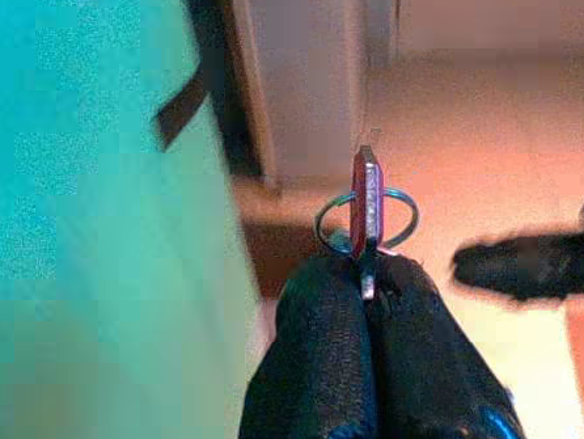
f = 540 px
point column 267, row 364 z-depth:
0.069 meters.
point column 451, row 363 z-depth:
0.063 meters.
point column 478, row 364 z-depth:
0.066 meters.
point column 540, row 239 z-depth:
0.242 meters.
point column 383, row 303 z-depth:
0.077 meters.
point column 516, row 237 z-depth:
0.252 meters.
